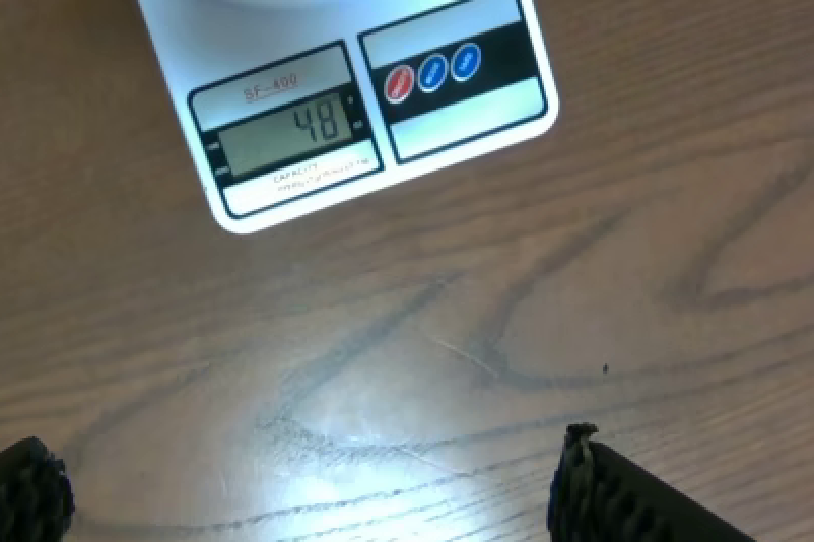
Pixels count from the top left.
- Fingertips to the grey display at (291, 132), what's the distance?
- 7.6 in
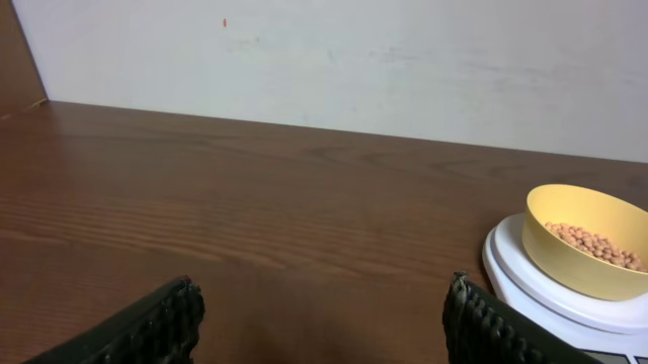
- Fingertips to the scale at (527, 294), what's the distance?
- 10.4 in
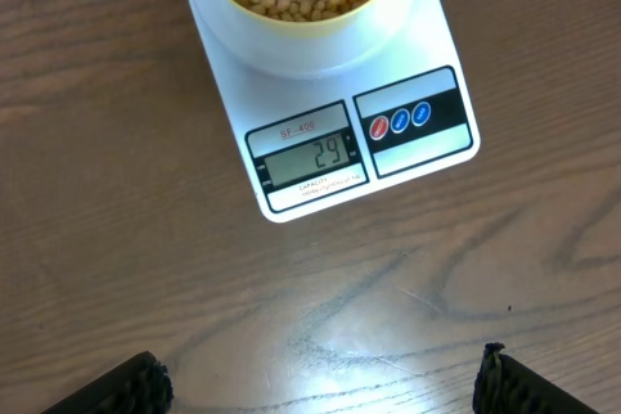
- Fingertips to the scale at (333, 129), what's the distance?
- 7.8 in
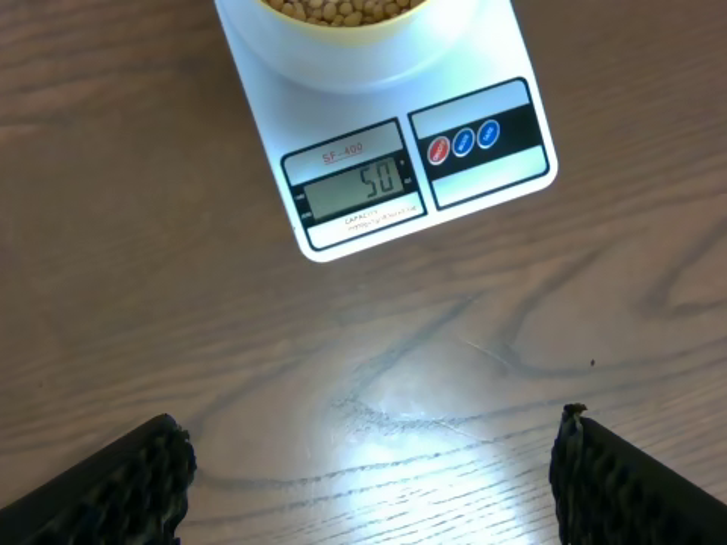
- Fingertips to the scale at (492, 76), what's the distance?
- 9.1 in
